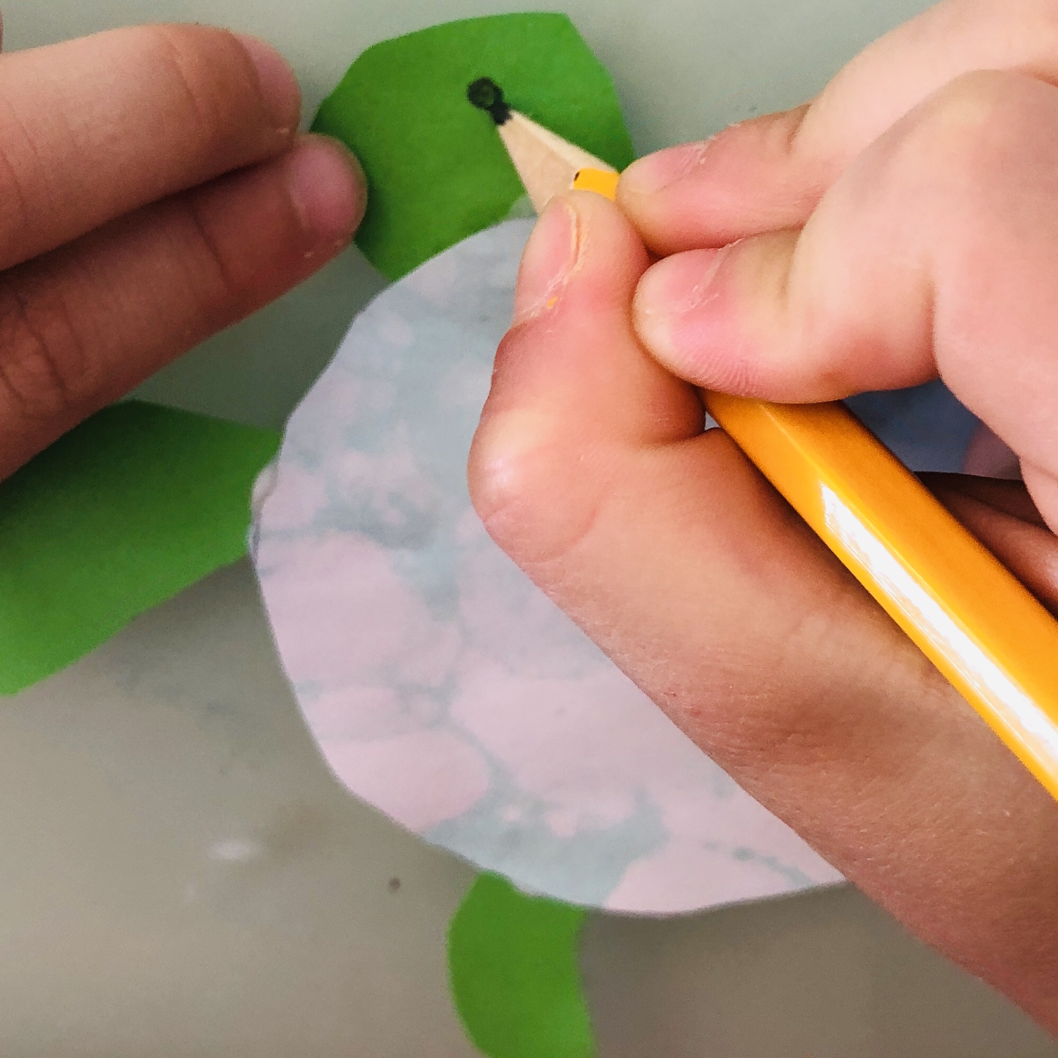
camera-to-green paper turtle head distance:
122 mm
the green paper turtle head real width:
23 mm
